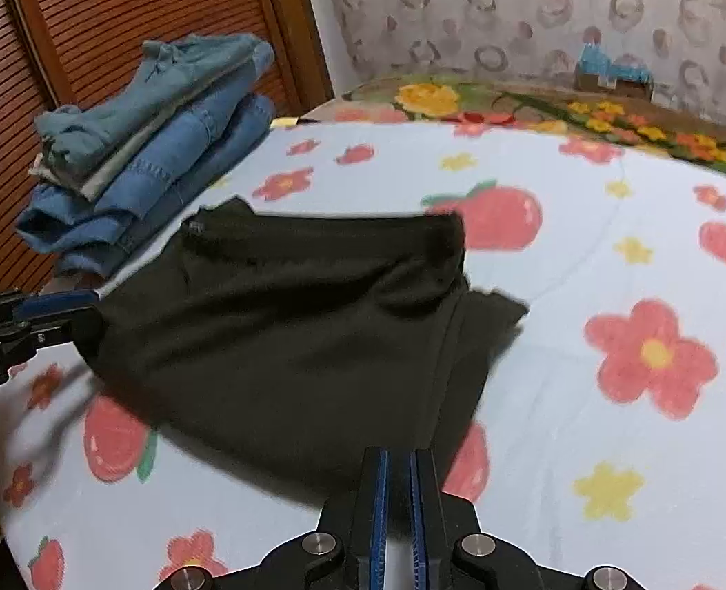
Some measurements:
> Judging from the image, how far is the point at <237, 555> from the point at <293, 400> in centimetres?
About 7.5 centimetres
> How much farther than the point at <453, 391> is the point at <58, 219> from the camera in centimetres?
About 16.9 centimetres
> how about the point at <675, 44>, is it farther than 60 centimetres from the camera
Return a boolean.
True
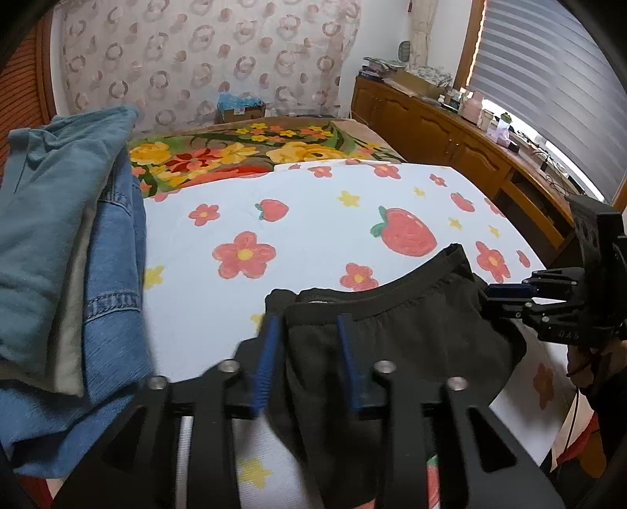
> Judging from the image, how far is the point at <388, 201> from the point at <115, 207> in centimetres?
About 27.8 centimetres
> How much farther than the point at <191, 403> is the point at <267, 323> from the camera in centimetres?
About 4.6 centimetres
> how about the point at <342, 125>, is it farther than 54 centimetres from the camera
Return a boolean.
True
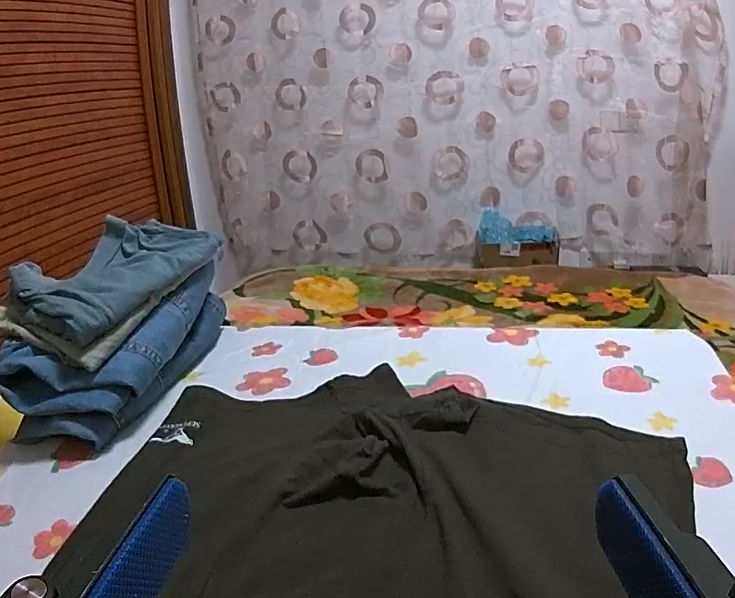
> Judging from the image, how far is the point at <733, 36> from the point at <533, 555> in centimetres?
About 220.7 centimetres
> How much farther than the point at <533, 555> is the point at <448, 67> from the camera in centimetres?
About 168.0 centimetres
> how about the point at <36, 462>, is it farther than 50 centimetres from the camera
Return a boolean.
False
